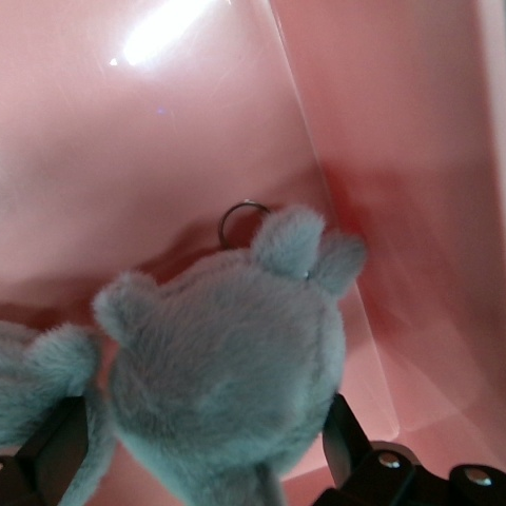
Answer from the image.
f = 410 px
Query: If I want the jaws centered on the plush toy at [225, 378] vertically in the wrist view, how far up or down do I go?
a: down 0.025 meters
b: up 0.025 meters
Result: b
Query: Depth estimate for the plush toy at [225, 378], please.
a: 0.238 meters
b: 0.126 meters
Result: b
